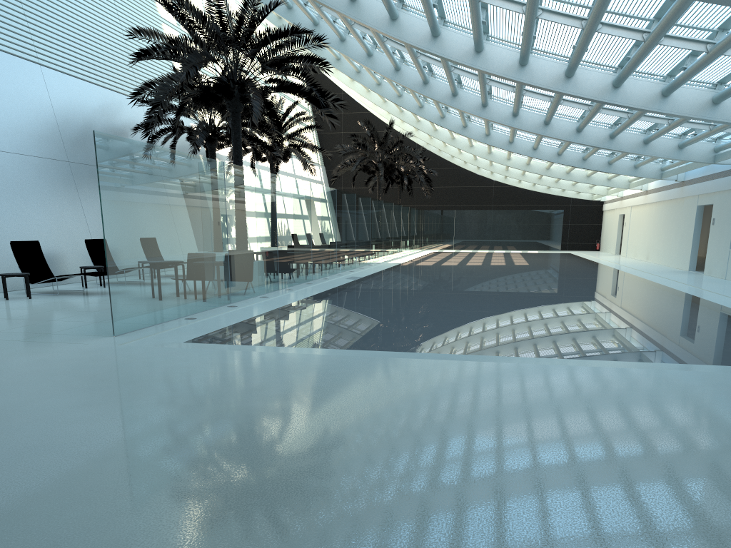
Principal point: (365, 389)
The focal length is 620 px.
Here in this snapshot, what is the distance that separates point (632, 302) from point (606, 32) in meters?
5.43

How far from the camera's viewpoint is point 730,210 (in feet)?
61.0

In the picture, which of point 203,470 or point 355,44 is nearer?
point 203,470

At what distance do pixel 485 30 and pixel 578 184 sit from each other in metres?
24.9

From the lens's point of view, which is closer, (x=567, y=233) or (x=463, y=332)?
(x=463, y=332)

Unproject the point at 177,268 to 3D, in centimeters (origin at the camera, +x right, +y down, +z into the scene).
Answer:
(-306, -197, 1013)

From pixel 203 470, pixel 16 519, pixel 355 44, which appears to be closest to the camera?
pixel 16 519

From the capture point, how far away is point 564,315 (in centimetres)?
1111

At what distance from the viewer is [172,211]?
389 inches

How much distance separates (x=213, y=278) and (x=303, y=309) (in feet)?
5.72

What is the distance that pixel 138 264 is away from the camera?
29.6 feet

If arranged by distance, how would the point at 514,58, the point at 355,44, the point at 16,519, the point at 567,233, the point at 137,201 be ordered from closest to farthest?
1. the point at 16,519
2. the point at 137,201
3. the point at 514,58
4. the point at 355,44
5. the point at 567,233

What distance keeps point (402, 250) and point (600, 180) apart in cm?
1052

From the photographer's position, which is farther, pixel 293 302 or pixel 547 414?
pixel 293 302

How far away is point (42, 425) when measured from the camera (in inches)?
186

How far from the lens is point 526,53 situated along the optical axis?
38.9 feet

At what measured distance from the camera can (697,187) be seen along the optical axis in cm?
2171

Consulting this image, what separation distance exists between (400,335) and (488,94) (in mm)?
12891

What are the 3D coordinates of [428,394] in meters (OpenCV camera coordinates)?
(0.57, 0.04, 5.65)

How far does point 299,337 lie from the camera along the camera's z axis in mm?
8787

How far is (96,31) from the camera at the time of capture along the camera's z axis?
64.2 feet

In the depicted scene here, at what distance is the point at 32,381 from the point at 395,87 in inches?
823

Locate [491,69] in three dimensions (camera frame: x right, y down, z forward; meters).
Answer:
(2.60, -6.62, 12.86)
